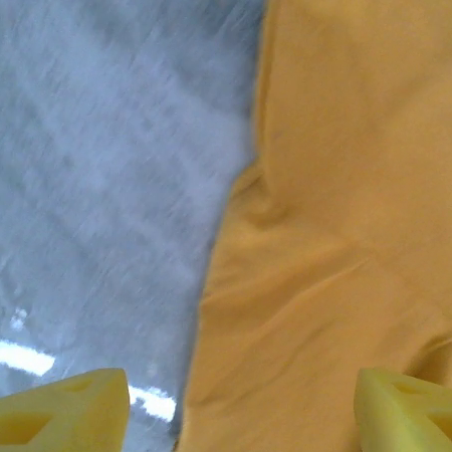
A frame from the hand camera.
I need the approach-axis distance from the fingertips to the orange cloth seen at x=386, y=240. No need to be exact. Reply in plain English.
Projected onto the approach axis, the distance from the fingertips to the orange cloth comes to 9 cm.

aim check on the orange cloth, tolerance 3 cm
No.

